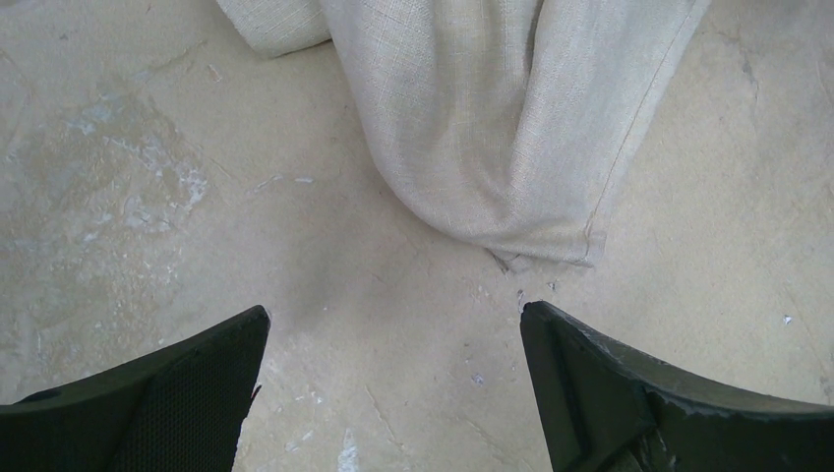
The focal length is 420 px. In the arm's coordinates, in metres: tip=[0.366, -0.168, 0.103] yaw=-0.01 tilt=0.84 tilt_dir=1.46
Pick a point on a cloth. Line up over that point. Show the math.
Cloth: at (507, 88)
Where the gripper would land: (390, 285)
Gap right in the image ≈ 0.056 m
Gap up in the image ≈ 0.102 m
Image right, in the arm's axes = (cos(yaw), sin(yaw)) = (cos(-0.01), sin(-0.01)) = (1.000, -0.010)
Image up, in the arm's axes = (-sin(yaw), cos(yaw)) = (0.010, 1.000)
Move = gap right × image right + gap up × image up = 0.056 × (1.000, -0.010) + 0.102 × (0.010, 1.000) = (0.057, 0.101) m
New position = tip + move = (0.366, -0.168) + (0.057, 0.101) = (0.423, -0.067) m
Length of the move = √(0.057² + 0.101²) = 0.116 m
Already lined up (within 0.02 m)? 0.116 ≥ 0.02, so no
